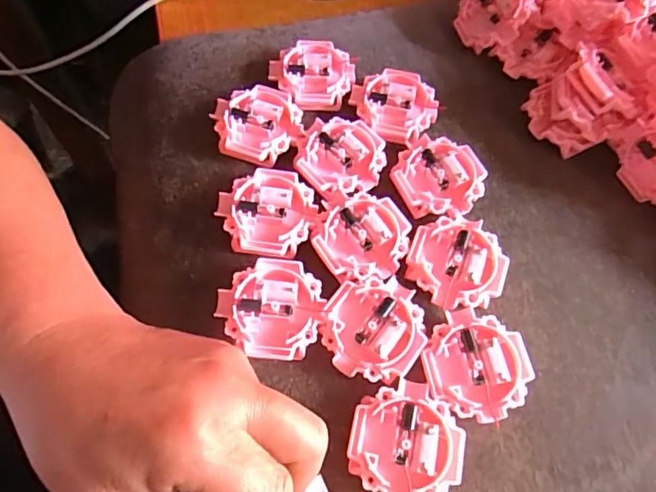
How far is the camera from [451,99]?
13.63 inches

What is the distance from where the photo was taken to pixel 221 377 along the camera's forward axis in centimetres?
19.4

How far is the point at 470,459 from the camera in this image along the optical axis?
246 millimetres

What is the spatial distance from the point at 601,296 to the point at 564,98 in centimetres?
12.1

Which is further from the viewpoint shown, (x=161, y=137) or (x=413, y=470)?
(x=161, y=137)

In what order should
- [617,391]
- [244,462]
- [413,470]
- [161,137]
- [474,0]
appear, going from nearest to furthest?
[244,462] → [413,470] → [617,391] → [161,137] → [474,0]

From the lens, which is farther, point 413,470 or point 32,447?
point 413,470

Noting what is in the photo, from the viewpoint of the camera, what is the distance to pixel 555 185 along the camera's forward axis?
0.321 meters

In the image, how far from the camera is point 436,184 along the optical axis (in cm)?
30.0

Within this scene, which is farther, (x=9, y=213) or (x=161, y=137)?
(x=161, y=137)

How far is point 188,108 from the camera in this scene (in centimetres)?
32.8

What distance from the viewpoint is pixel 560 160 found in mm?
331

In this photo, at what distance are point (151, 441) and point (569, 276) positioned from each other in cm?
23.8

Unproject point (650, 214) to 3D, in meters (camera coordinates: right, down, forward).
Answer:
(0.201, -0.020, 0.314)

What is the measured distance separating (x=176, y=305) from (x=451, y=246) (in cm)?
15.4

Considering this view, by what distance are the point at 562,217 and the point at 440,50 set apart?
0.150 meters

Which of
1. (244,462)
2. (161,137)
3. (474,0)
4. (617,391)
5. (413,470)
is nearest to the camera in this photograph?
(244,462)

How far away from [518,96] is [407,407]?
0.226m

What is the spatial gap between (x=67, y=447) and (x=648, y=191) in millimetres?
334

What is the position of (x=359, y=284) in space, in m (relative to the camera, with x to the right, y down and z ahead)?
(0.017, 0.021, 0.269)

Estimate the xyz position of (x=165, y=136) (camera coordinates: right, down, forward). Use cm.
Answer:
(-10.4, -7.0, 32.4)

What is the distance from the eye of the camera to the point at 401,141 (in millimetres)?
316

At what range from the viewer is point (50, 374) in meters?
0.191
